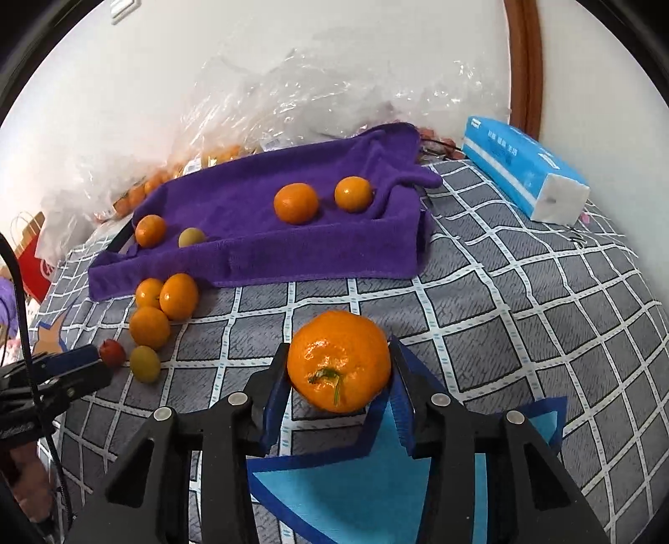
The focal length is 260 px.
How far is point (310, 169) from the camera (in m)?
0.300
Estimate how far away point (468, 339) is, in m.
0.125
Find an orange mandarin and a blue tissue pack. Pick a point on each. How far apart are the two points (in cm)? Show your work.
Orange mandarin: at (339, 360), depth ≈ 8.8 cm
Blue tissue pack: at (525, 173), depth ≈ 17.6 cm
Offset across the image ≈ 21.6 cm
Depth offset = 17.6 - 8.8 = 8.8 cm
Total distance = sqrt(offset across the image^2 + depth offset^2) = sqrt(21.6^2 + 8.8^2) = 23.3 cm
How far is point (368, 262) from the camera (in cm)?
16.4
